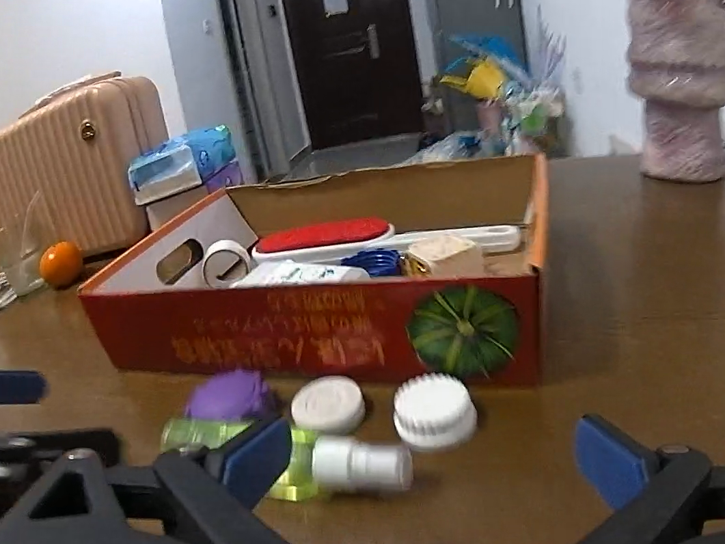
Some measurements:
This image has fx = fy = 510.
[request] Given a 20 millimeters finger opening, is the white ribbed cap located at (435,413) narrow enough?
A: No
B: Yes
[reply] A: No
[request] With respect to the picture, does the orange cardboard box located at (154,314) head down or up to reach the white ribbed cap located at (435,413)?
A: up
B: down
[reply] B: down
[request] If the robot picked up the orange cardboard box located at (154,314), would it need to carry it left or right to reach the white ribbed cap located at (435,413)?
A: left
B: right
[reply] B: right
